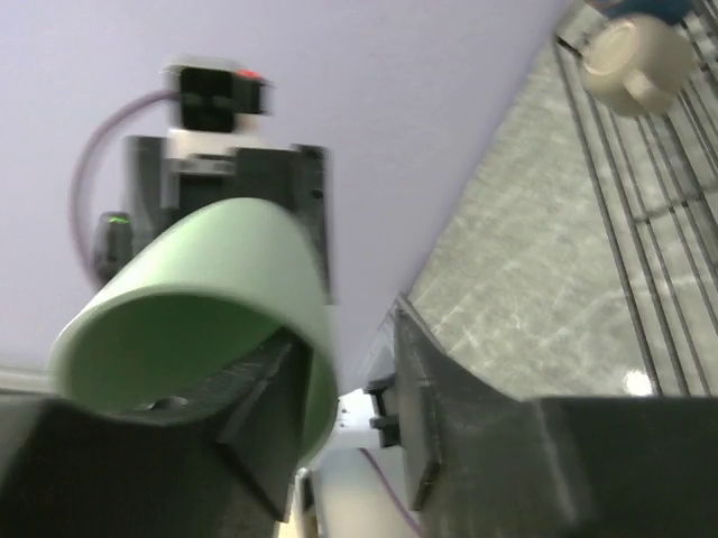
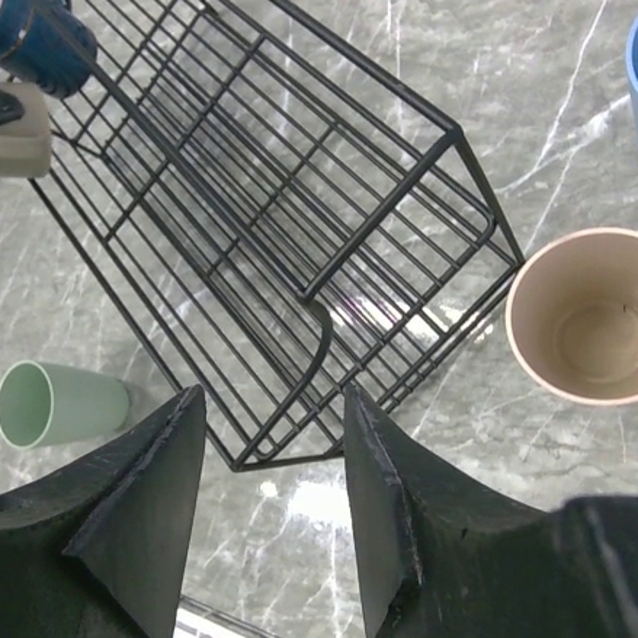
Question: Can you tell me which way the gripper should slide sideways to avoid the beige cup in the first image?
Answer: Left.

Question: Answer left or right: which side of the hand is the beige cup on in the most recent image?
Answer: Right.

